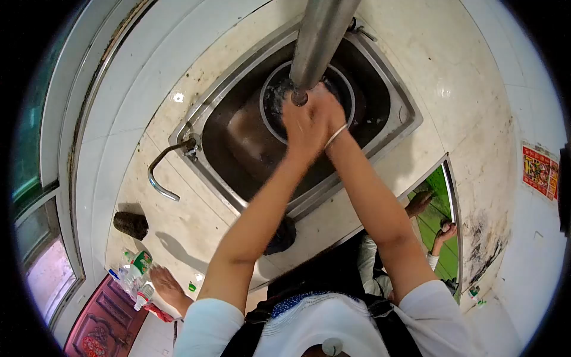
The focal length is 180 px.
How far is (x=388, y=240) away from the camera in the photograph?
0.864 ft

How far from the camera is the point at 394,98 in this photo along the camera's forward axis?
1.138ft

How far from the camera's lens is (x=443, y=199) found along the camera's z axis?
549 mm

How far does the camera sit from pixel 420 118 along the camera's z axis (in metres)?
0.342

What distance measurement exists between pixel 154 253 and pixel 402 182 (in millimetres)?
832

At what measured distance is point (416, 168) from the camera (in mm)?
394

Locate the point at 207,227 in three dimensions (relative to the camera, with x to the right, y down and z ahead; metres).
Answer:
(-0.235, 0.103, 0.460)

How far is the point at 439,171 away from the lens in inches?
19.10

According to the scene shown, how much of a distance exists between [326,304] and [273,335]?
8.0 centimetres

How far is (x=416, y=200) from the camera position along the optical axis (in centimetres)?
68.8

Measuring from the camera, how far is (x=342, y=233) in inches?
18.49

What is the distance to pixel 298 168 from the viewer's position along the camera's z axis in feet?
0.946

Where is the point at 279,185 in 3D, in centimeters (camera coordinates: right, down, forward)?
(-2.2, -0.7, 28.2)

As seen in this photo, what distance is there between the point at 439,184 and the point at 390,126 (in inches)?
15.48

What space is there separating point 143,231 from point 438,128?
938mm

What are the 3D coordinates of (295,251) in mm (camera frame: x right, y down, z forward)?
(6, 170, 485)
